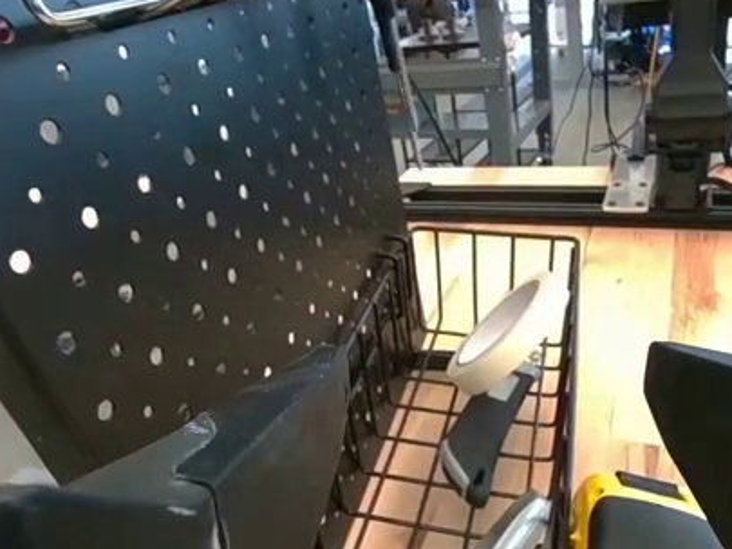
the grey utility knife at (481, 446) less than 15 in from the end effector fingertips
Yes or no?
Yes
